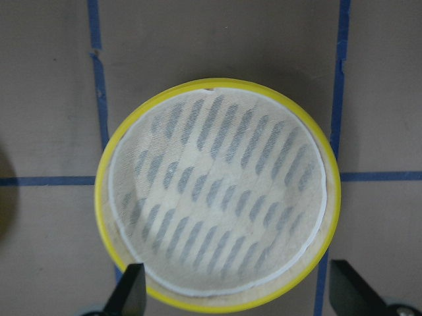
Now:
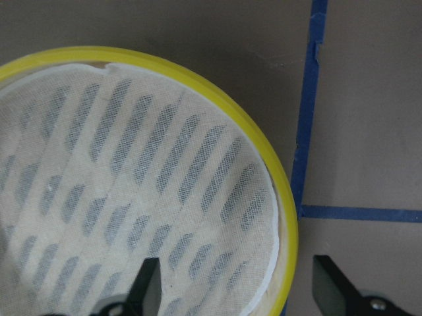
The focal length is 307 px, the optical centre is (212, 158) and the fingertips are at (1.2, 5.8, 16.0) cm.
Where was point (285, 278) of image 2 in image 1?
[333, 219]
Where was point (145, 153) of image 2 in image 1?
[233, 142]
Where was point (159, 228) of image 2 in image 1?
[243, 193]
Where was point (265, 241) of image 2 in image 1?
[316, 196]
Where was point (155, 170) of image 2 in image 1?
[241, 153]
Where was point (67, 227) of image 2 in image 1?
[181, 196]
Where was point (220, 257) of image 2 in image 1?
[284, 210]
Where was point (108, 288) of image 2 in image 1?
[208, 237]
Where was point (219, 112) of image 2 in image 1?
[283, 112]
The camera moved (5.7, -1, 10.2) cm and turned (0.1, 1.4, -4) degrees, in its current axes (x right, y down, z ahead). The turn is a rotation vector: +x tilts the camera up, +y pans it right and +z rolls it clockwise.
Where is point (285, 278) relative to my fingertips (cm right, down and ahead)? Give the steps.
Match in image 1: (333, 219)
Lens distortion: small
With the camera's turn undone = (333, 219) rotated by (-0.1, -1.4, 4) degrees = (320, 227)
Disparity in y = 227 - 278 = -51 px
Pixels from centre = 227 - 158 = 69 px
Depth = (focal length · move down - pixels from centre · move ahead) / disparity = (307 · (-1) - 69 · 10.2) / (-51) = (-307 - 703.8) / (-51) = -1010.8 / (-51) = 19.8 cm
Right of the camera = (x - centre x) · depth / focal length = (285 - 212) · 19.8 / 307 = 4.7 cm
Down from the camera = (y - centre y) · depth / focal length = (278 - 158) · 19.8 / 307 = 7.7 cm
Offset = (right, down, depth) - fingertips = (4.7, 7.7, 19.8) - (1.2, 5.8, 16.0) = (3.5, 1.9, 3.8) cm
Between the fingers? no
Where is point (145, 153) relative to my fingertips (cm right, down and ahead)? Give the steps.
Match in image 1: (233, 142)
Lens distortion: small
With the camera's turn undone = (233, 142) rotated by (-0.1, -1.4, 4) degrees = (227, 144)
Disparity in x = 227 - 145 = 82 px
Pixels from centre = 227 - 212 = 15 px
Depth = (focal length · move right - pixels from centre · move ahead) / disparity = (307 · 5.7 - 15 · 10.2) / 82 = (1749.9 - 153) / 82 = 1596.9 / 82 = 19.5 cm
Right of the camera = (x - centre x) · depth / focal length = (145 - 212) · 19.5 / 307 = -4.3 cm
Down from the camera = (y - centre y) · depth / focal length = (153 - 158) · 19.5 / 307 = -0.3 cm
Offset = (right, down, depth) - fingertips = (-4.3, -0.3, 19.5) - (1.2, 5.8, 16.0) = (-5.5, -6.1, 3.5) cm
Between the fingers? no
